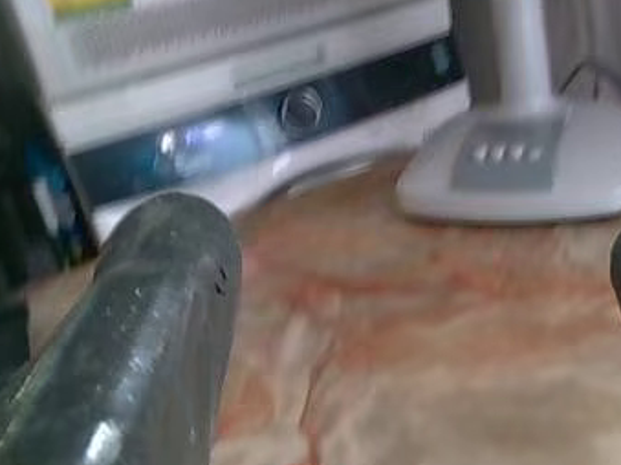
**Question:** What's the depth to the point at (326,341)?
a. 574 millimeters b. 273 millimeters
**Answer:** a. 574 millimeters

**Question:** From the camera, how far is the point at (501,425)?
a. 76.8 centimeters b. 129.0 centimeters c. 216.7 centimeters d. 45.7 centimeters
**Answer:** d. 45.7 centimeters

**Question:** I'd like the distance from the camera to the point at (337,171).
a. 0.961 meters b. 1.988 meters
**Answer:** a. 0.961 meters

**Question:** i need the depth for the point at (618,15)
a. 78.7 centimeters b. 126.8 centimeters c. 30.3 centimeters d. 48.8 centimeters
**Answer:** a. 78.7 centimeters

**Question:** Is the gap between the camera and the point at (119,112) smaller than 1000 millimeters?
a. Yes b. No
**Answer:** a. Yes

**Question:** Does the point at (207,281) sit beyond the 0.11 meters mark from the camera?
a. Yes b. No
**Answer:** b. No

